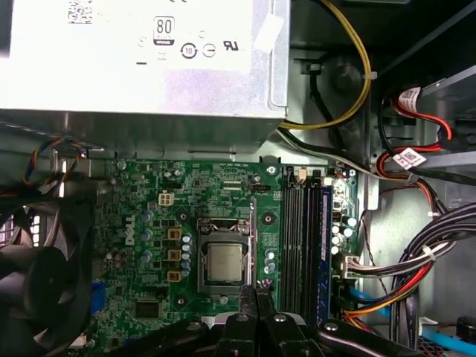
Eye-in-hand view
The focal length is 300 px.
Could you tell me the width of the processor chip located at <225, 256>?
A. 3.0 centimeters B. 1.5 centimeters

A

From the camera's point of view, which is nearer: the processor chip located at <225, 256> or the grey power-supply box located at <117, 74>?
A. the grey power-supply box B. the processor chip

A

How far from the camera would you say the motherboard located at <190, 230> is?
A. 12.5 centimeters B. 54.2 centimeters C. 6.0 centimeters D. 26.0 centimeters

D

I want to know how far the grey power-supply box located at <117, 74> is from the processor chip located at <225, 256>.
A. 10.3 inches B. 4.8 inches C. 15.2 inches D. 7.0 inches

D

